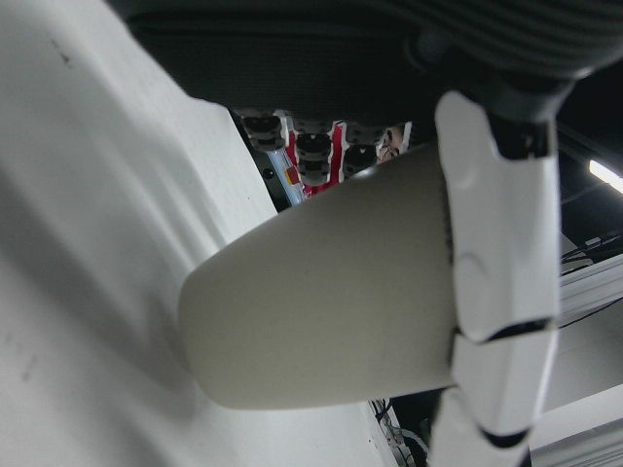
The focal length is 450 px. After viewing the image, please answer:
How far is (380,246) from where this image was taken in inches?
4.27

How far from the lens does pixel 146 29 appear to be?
0.251ft

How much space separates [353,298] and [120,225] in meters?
0.09

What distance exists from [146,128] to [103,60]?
0.04 m

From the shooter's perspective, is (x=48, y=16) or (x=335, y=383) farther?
(x=48, y=16)

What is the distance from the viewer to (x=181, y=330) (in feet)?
0.50

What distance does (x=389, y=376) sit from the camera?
115mm

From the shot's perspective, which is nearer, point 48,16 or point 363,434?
point 48,16

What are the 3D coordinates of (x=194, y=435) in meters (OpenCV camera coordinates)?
(-0.040, 0.069, 0.152)

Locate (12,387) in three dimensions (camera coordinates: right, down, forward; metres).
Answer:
(-0.060, 0.031, 0.089)

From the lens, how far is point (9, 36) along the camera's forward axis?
13.5cm

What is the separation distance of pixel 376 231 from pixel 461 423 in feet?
0.15

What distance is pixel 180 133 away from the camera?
27.4cm

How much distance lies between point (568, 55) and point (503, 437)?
0.07 m

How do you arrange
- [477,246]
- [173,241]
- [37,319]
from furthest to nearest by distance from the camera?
1. [173,241]
2. [37,319]
3. [477,246]

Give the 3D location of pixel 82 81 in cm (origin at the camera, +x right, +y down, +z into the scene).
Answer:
(-8.8, -5.7, 17.1)

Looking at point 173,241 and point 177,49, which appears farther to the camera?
point 173,241

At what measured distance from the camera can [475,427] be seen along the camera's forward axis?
9.3 centimetres

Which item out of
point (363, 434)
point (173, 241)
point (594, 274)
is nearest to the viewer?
point (173, 241)

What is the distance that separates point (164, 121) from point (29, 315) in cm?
17.2

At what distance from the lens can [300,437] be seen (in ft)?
0.91

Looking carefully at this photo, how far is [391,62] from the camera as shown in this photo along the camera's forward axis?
3.18 inches
